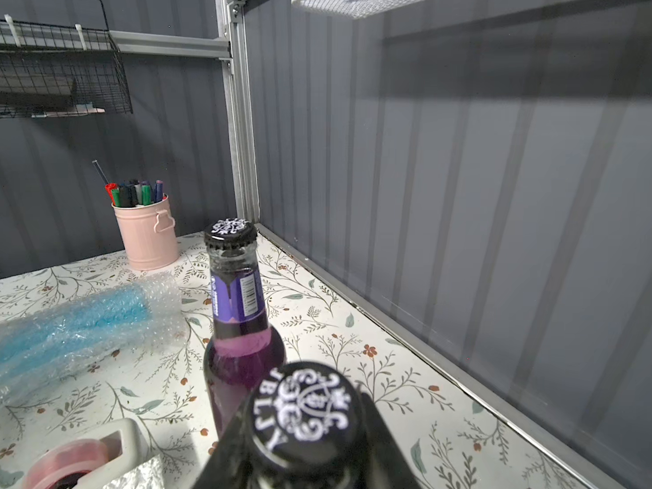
What is the distance between the camera and the surface at (358,105) (m)? Just the number.

0.412

Quick check: how far is the surface at (332,157) from the surface at (358,105) (m)? Just the number.

0.091

Depth estimate for the surface at (236,456), please. (in m) Just the number.

0.067

